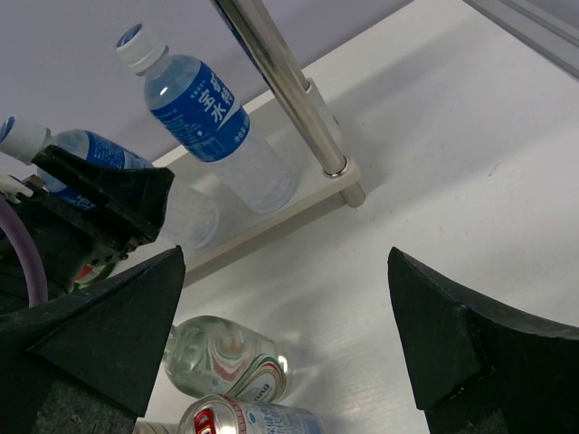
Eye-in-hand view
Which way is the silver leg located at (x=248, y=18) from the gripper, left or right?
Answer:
left
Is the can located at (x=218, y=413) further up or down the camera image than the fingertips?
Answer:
down
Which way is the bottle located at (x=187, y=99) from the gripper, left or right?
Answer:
left
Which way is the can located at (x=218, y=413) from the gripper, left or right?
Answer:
left
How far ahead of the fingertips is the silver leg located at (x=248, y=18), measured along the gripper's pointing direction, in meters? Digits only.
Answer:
0.178
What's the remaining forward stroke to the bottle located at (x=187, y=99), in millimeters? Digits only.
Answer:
162
